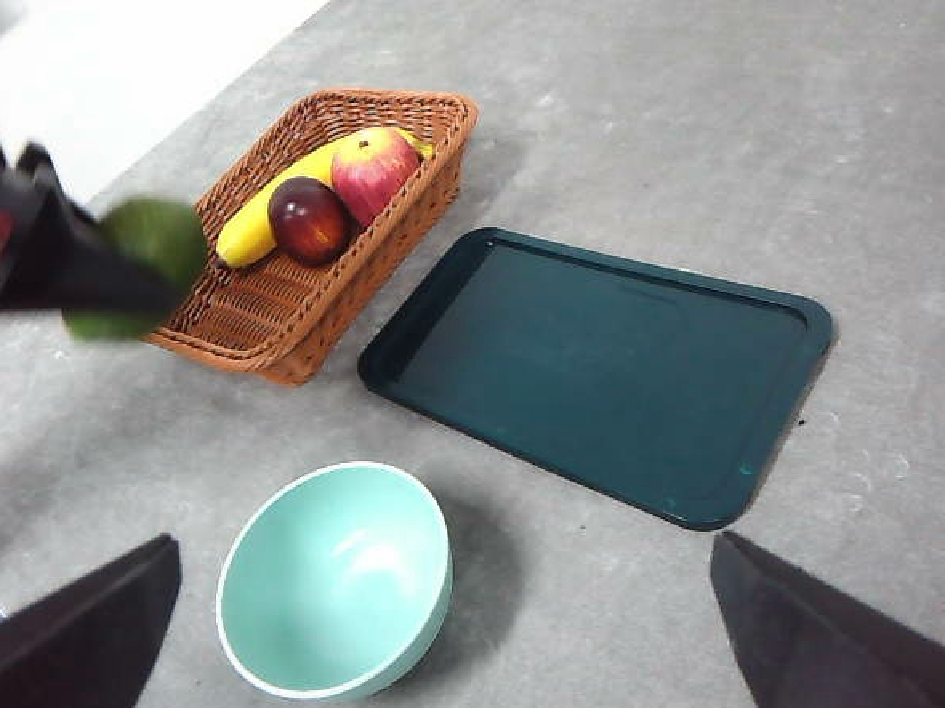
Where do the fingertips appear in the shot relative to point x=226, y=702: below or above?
above
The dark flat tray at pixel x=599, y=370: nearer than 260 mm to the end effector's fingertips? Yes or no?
no
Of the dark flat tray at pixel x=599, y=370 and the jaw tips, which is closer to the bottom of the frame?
the jaw tips
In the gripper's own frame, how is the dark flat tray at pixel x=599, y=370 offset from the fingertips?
94 mm to the right, 81 mm down, 309 mm forward
